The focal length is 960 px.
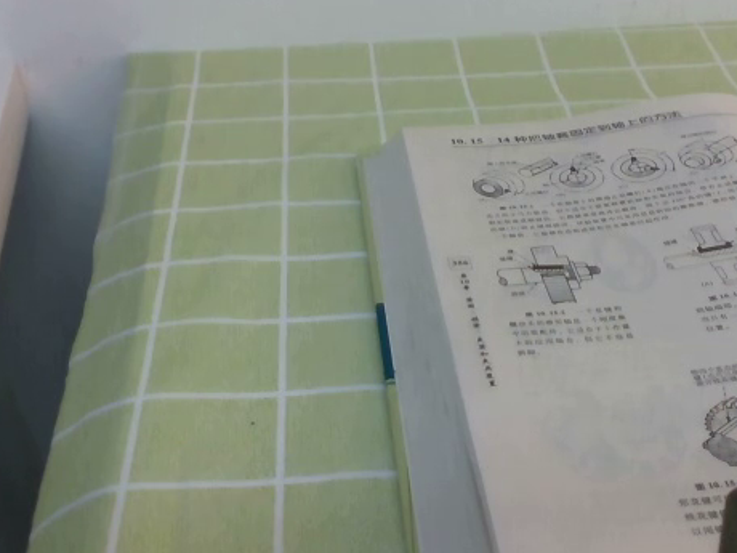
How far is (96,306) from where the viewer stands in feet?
1.284

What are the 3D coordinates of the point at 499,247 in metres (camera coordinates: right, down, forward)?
(0.050, -0.011, 0.371)

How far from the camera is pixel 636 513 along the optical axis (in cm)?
26.2

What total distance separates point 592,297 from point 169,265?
0.561ft

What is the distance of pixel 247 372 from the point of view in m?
0.346

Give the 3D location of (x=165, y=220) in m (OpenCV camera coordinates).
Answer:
(-0.087, -0.024, 0.425)

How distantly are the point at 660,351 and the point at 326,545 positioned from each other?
0.416 ft

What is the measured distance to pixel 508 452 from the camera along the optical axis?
0.281m

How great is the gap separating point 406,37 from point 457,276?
257 millimetres

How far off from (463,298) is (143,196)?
173mm

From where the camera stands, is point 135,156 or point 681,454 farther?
point 135,156

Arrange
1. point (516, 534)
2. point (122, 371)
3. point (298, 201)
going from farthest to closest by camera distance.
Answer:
1. point (298, 201)
2. point (122, 371)
3. point (516, 534)

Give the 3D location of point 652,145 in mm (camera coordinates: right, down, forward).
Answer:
(125, -58, 424)

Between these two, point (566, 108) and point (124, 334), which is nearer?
point (124, 334)

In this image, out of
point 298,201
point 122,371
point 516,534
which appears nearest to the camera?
point 516,534

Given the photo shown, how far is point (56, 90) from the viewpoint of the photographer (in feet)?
1.871

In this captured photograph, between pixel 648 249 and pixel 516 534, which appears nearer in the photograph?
pixel 516 534

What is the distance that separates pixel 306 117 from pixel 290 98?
2.3cm

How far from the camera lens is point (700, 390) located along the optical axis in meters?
0.301

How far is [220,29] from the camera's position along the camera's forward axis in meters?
0.557

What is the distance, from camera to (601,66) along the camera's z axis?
0.540 metres

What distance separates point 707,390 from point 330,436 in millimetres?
122

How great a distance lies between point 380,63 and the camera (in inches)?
21.51
